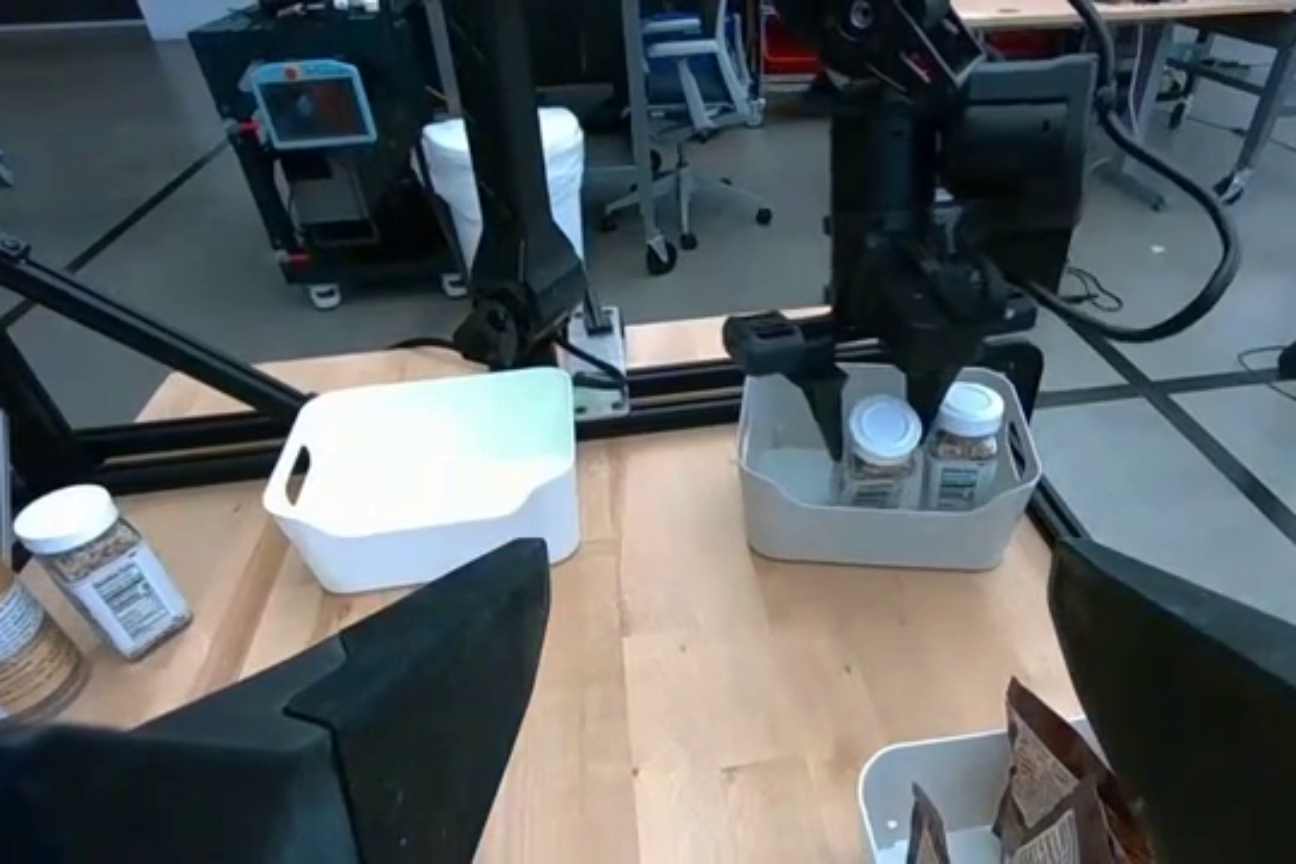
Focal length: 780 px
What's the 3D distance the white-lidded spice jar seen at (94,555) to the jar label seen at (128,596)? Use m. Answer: It comes to 0.035 metres.
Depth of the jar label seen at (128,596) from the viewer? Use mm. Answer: It's 461 millimetres away.
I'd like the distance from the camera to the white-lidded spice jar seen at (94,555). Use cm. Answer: 43.9 centimetres or so.
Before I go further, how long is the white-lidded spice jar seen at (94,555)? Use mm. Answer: Looks like 111 millimetres.
